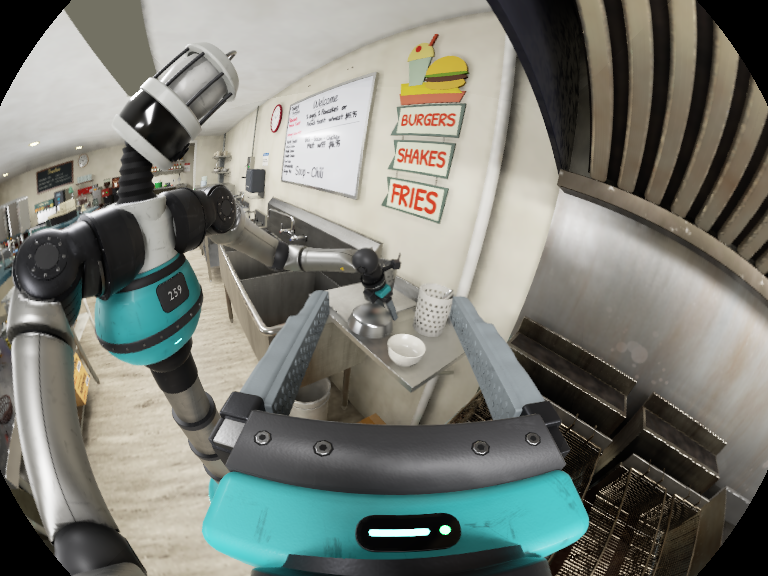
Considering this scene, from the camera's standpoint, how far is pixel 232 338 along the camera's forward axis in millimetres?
1980

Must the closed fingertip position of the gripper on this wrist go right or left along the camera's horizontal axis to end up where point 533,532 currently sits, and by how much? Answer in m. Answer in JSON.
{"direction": "right", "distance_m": 0.024}

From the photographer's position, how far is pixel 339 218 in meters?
1.320

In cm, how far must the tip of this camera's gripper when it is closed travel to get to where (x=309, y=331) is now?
6.4

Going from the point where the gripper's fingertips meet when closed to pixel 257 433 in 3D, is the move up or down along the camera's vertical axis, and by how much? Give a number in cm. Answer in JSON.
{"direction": "down", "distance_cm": 2.4}

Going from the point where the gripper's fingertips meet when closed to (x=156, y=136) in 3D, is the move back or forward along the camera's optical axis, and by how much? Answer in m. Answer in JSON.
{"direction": "forward", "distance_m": 0.025}

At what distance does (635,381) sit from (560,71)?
2.365ft

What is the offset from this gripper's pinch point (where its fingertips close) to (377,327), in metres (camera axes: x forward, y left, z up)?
(0.556, 0.023, -0.101)

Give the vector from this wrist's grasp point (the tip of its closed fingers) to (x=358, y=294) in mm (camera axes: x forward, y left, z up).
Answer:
(782, 99, -13)

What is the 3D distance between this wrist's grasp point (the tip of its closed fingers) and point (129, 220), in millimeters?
350

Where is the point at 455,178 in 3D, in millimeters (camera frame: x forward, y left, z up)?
(777, -238, 364)

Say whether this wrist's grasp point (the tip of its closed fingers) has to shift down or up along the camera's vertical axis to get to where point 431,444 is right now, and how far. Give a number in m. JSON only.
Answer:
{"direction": "down", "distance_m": 0.025}

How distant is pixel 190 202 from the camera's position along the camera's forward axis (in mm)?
320

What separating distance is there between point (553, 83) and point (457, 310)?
45.5 cm

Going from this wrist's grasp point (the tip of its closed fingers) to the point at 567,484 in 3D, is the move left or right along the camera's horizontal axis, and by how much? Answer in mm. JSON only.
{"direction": "right", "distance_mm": 37}

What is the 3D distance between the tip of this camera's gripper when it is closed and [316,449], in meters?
0.123

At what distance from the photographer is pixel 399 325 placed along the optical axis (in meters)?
0.810

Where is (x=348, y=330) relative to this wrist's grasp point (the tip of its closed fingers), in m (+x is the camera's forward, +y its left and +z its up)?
(0.576, 0.109, -0.114)

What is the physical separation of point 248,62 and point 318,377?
1.961 m

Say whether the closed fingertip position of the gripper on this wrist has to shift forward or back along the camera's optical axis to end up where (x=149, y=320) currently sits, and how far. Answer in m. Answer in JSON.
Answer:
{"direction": "forward", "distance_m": 0.090}
